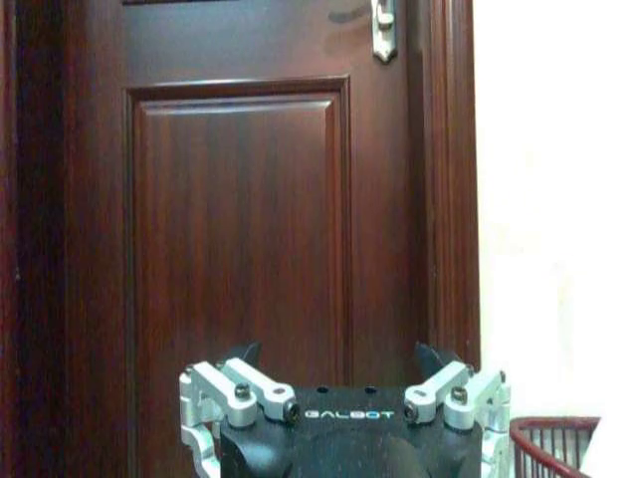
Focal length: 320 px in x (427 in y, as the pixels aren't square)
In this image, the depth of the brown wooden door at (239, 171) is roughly 63.5cm.
